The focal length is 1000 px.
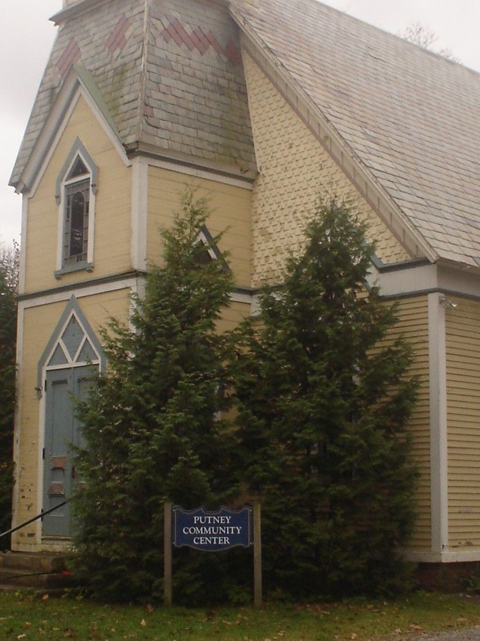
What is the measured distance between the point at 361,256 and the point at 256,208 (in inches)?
154

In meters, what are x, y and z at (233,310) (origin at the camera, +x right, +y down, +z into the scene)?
(-0.10, -0.16, 16.66)

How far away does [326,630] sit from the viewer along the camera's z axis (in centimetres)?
1096

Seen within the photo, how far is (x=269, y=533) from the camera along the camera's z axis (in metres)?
12.9

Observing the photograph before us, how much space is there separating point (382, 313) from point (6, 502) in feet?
25.6

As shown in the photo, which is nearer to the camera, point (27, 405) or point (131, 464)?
point (131, 464)

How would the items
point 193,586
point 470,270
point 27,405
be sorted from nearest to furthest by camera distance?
point 193,586, point 470,270, point 27,405

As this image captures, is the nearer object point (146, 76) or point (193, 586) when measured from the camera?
point (193, 586)

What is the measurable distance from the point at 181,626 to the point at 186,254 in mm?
4964

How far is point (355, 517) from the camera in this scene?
41.7 ft

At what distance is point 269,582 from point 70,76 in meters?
9.63

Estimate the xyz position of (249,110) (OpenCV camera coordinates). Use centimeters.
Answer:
(18, -373, 1788)

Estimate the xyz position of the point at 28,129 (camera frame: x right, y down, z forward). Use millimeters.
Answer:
(-3952, -3557, 18766)

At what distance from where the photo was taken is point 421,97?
66.7 feet

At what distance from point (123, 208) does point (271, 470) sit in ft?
17.3

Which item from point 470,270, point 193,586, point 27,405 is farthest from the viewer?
point 27,405

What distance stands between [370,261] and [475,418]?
9.20 ft

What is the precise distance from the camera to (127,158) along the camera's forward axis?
1595 centimetres

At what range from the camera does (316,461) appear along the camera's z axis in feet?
42.7

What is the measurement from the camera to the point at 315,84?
17.1 m

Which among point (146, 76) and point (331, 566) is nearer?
point (331, 566)

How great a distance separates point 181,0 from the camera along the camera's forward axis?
17.9m

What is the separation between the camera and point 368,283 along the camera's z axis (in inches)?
590
